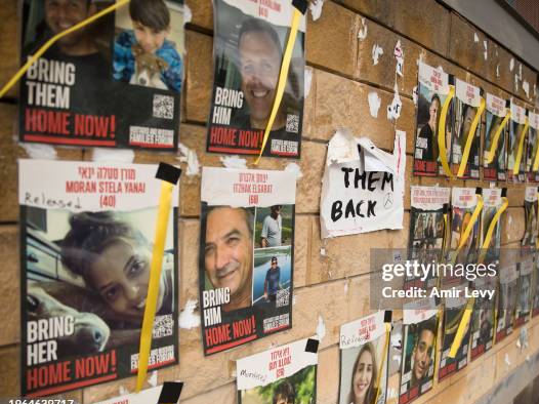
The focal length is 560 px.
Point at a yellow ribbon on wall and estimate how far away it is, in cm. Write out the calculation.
Position in the image: (156, 272)
Edges: (137, 391), (168, 165)
Span in pixels = √((168 − 137)² + (391 − 165)²) = 228 px
Real span ≈ 45.0 cm
Distance from the camera = focal length × real span ÷ span in pixels = 560 × 45.0 ÷ 228 = 110.5 cm
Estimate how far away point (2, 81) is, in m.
0.95
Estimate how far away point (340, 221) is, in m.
1.56
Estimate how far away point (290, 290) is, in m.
1.41
